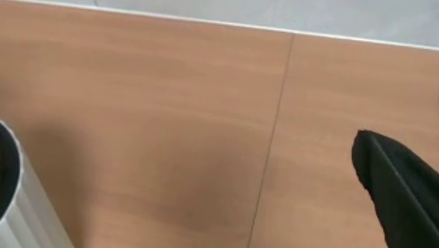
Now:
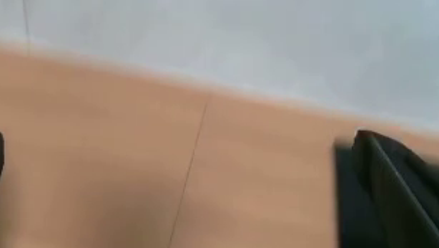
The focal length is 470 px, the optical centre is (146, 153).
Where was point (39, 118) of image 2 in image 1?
[110, 80]
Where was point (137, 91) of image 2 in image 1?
[212, 43]
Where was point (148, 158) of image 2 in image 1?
[227, 115]
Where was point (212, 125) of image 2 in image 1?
[297, 74]
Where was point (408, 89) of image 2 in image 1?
out of view
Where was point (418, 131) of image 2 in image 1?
out of view
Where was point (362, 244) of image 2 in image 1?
out of view
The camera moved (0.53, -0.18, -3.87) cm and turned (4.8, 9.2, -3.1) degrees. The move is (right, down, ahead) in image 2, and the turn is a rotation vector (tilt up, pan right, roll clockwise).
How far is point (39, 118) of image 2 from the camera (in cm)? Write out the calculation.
Match in image 1: (110, 80)
Lens distortion: small
Without the rotation = (110, 80) rotated by (-4.8, -9.2, 3.1) degrees = (36, 115)
Parallax in x = 36 - 39 = -3 px, too small to triangulate
Depth by eye: about 71.5 cm
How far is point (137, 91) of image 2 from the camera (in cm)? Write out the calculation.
Match in image 1: (212, 43)
Lens distortion: small
Without the rotation = (212, 43) rotated by (-4.8, -9.2, 3.1) degrees = (140, 86)
Parallax in y = 86 - 91 = -5 px, too small to triangulate
Depth by eye: about 77.5 cm
